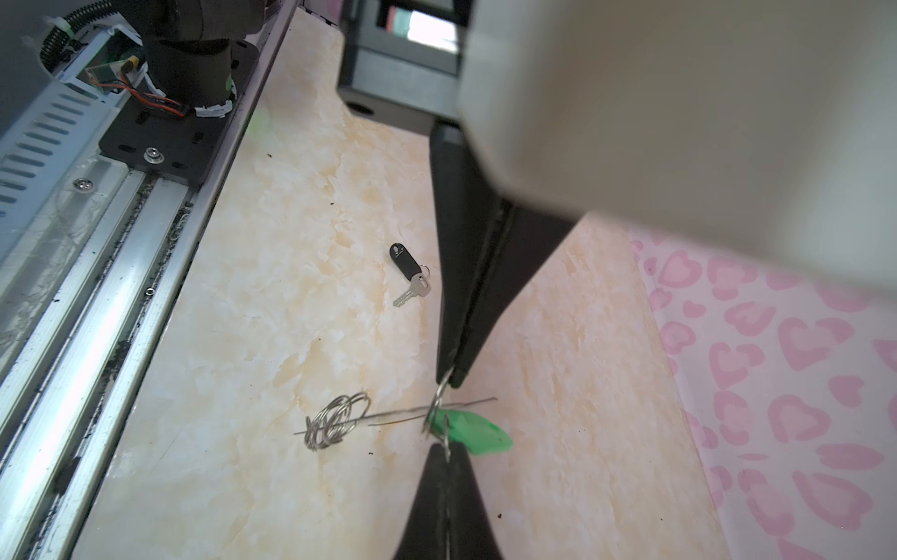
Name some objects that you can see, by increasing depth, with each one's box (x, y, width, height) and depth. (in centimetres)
black key fob: [390, 243, 32, 38]; 35.7 cm
silver key: [393, 273, 38, 34]; 36.2 cm

